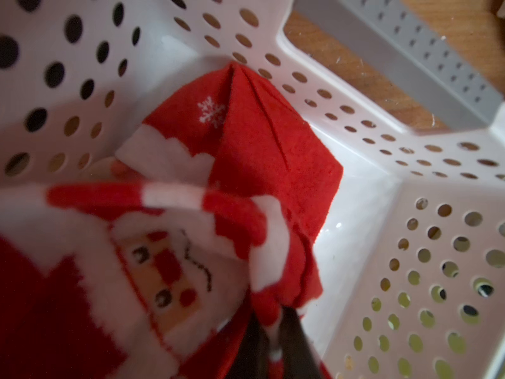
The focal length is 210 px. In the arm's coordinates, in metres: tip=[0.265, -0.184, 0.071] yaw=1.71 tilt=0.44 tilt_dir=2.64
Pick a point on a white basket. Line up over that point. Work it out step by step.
White basket: at (397, 169)
Spot straight below the gripper: (251, 254)
Error right in the image ≈ 0.102 m
Error up in the image ≈ 0.052 m
Image right, in the arm's axes = (cos(yaw), sin(yaw)) = (cos(1.71), sin(1.71)) = (-0.139, 0.990)
Image up, in the arm's axes = (-sin(yaw), cos(yaw)) = (-0.990, -0.139)
Move = error right × image right + error up × image up = 0.102 × (-0.139, 0.990) + 0.052 × (-0.990, -0.139) = (-0.066, 0.094) m
Target = tip + move = (0.265, -0.184) + (-0.066, 0.094) = (0.199, -0.090) m
Length of the move = √((-0.066)² + 0.094²) = 0.115 m
Lined up before the move (within 0.02 m)? 0.115 ≥ 0.02, so no
